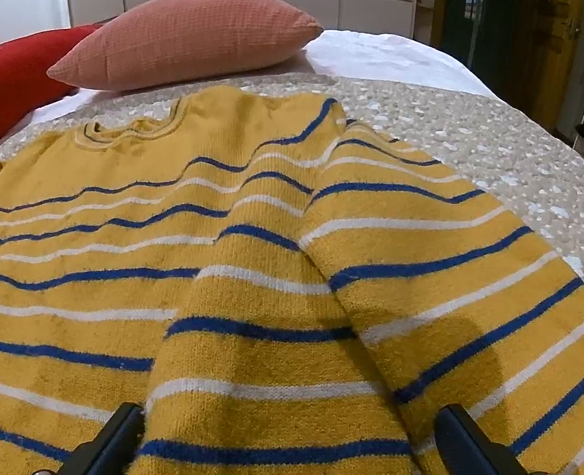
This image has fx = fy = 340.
(1) Say the depth of the point at (179, 332). Tell me briefly.
Solution: Around 10.7 cm.
(2) How far is the point at (339, 21) from where the picture was taken? Tell me briefly.
Solution: Approximately 169.6 cm.
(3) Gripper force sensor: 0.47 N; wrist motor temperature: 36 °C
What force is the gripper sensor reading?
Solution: The gripper force sensor reads 0.47 N.
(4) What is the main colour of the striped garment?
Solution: The striped garment is mainly mustard yellow.
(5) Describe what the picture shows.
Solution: A striped long-sleeved top is spread out on a speckled surface, with cushions and white fabric behind it and the dark tips of a gripper at the bottom edge.
(6) Along the viewing direction, how far away is the seemingly flat sweater located at (243, 314)? Tell me briefly.
Solution: Roughly 11.3 cm from the viewpoint.
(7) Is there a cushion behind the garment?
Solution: Yes, there is a cushion behind the garment.
